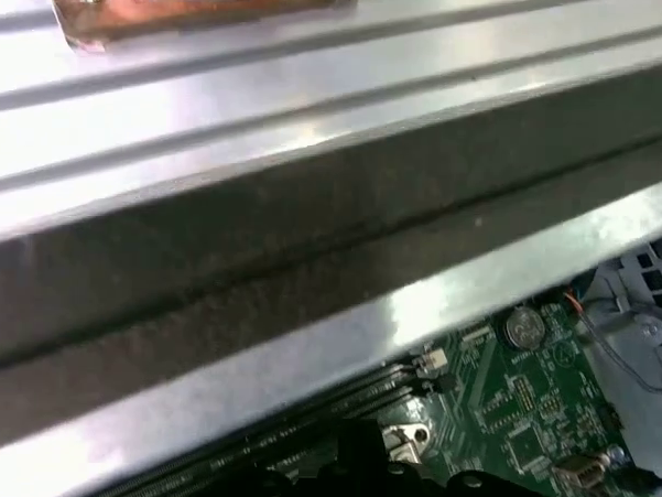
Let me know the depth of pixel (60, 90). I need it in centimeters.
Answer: Roughly 20.2 centimeters from the viewpoint.
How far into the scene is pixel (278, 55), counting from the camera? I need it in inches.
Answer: Depth: 9.2 inches.
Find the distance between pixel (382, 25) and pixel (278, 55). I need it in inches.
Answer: Best guess: 2.6 inches.
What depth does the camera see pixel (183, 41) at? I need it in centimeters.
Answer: Maybe 22.0 centimeters.
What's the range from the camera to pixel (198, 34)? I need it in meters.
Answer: It's about 0.223 meters away.
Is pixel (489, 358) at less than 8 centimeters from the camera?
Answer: no
